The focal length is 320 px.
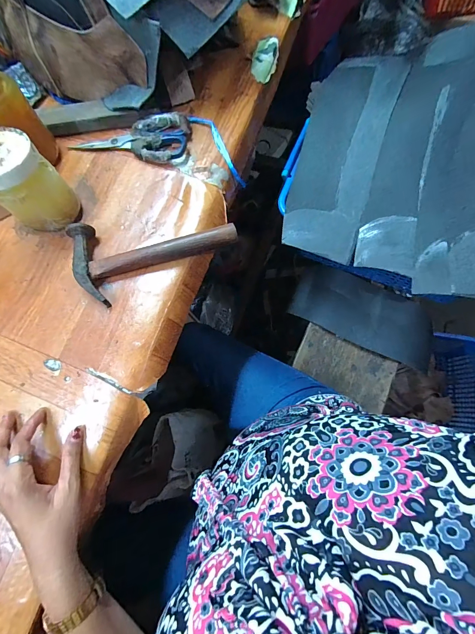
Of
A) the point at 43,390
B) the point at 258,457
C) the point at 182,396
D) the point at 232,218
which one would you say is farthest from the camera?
the point at 232,218

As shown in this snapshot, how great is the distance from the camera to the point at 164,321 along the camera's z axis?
41.6 cm

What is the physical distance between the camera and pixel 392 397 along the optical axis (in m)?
0.907

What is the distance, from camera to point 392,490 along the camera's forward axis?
192mm

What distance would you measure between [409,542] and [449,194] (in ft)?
1.608

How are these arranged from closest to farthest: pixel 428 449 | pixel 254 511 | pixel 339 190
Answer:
pixel 428 449, pixel 254 511, pixel 339 190

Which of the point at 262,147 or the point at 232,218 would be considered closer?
the point at 232,218

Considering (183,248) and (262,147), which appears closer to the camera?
(183,248)

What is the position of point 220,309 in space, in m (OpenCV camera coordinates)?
(-0.048, -0.023, 0.929)

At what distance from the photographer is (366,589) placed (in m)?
0.164

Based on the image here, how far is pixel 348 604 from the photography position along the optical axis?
5.88 inches

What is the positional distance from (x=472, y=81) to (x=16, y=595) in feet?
2.872

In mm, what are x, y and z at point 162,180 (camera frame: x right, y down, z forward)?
(-110, -200, 467)

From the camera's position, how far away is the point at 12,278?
1.440ft

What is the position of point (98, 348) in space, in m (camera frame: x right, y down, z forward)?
(-0.175, 0.039, 0.403)

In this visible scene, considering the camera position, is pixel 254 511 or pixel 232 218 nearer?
pixel 254 511

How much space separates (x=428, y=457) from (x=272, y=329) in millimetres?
937

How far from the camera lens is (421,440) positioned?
227 mm

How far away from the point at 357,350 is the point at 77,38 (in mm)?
688

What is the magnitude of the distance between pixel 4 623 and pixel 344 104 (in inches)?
33.92

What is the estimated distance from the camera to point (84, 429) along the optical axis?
37.7cm

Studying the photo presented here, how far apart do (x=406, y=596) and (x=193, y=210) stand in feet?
1.433

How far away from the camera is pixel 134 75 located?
1.473 ft
